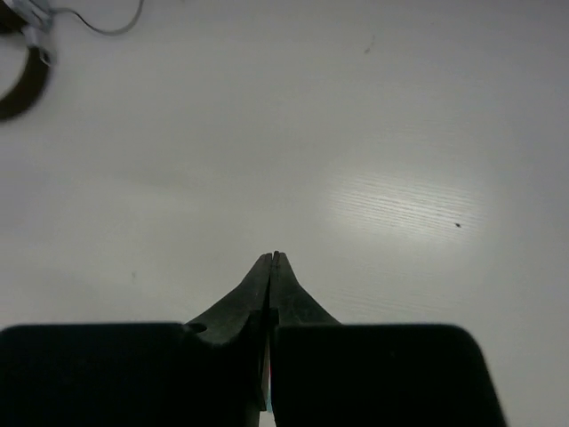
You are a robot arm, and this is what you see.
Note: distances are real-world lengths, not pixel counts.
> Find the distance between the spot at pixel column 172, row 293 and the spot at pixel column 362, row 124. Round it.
~0.29 m
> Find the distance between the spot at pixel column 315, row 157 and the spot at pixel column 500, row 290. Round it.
~0.23 m
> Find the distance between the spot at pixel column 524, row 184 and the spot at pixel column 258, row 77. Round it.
~0.32 m
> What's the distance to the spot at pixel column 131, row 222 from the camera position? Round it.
~0.41 m
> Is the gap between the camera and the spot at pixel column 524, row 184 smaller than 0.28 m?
no
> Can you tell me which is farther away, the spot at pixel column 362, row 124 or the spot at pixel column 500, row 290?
the spot at pixel column 362, row 124
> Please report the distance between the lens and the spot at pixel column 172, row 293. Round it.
~0.39 m
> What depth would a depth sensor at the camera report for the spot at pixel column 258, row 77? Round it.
~0.43 m
